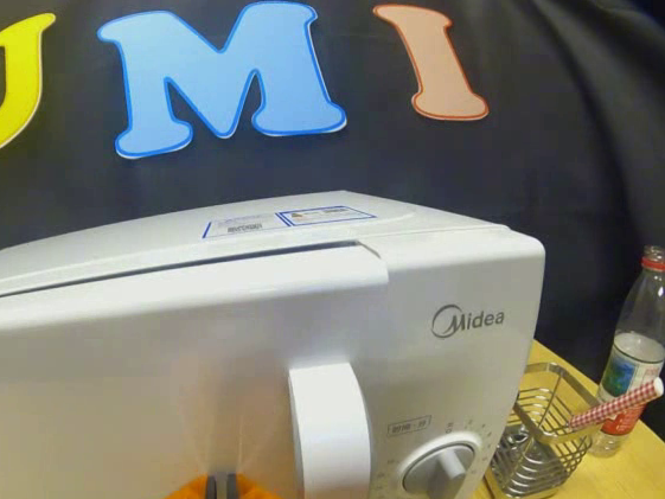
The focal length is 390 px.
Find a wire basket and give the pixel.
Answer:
[544, 436]

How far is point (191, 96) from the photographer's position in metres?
0.51

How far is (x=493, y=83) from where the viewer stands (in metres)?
0.61

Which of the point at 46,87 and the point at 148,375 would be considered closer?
the point at 148,375

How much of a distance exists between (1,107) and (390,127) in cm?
62.0

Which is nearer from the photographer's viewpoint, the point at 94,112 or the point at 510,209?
the point at 94,112

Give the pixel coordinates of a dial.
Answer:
(440,467)

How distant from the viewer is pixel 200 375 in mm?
104

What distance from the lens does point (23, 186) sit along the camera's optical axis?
1.473ft

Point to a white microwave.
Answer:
(466, 288)

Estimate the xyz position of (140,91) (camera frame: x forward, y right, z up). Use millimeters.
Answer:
(486, -257, 286)

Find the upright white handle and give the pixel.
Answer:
[330, 441]

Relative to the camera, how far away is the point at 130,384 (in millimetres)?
100

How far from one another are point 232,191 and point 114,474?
0.49 meters

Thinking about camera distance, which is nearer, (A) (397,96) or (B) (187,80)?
(B) (187,80)

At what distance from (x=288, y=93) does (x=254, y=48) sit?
4.07 inches

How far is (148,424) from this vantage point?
0.10 metres

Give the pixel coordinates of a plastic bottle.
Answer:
(637,340)

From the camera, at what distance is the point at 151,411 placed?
0.338ft

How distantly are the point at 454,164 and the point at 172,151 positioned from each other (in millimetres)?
442

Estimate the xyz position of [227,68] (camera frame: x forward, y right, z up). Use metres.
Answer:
(0.518, -0.132, 0.323)

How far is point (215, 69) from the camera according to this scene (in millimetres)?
513
